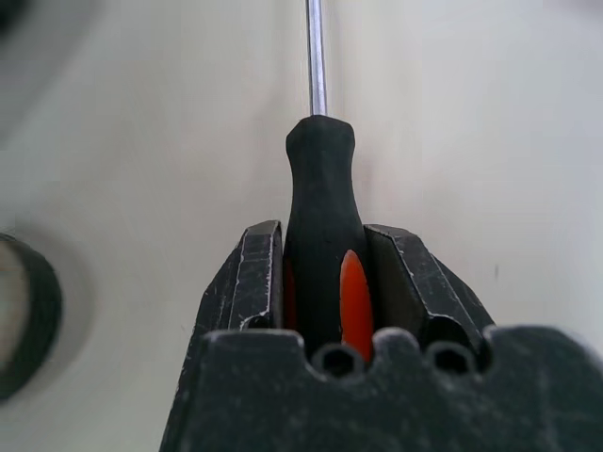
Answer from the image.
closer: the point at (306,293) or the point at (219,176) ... the point at (306,293)
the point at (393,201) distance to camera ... 0.120 meters
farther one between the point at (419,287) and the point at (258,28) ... the point at (258,28)
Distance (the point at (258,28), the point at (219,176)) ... 0.065 meters
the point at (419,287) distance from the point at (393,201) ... 0.057 meters
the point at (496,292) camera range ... 0.114 meters
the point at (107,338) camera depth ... 0.103 meters
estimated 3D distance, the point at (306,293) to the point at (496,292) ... 0.068 meters
